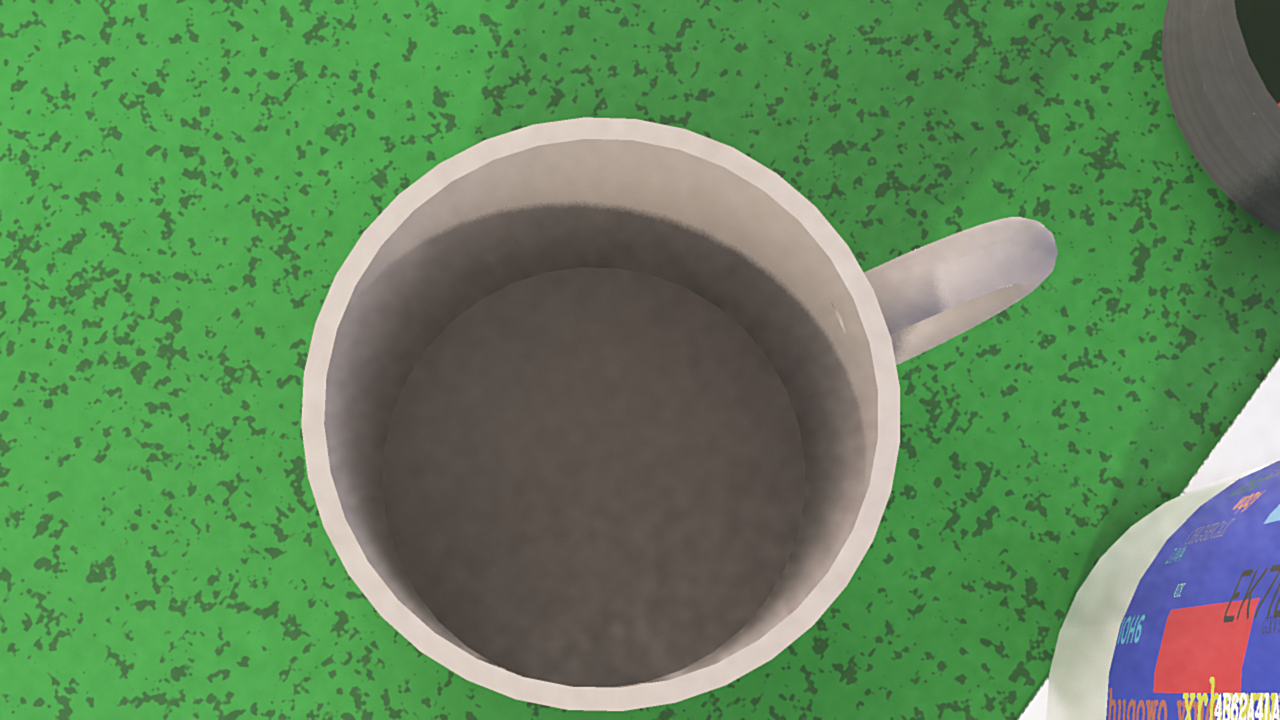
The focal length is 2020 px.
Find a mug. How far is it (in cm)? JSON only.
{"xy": [620, 407], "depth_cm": 35.5}
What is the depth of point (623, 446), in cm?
35.4
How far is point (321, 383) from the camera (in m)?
0.268
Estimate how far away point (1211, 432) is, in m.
0.362
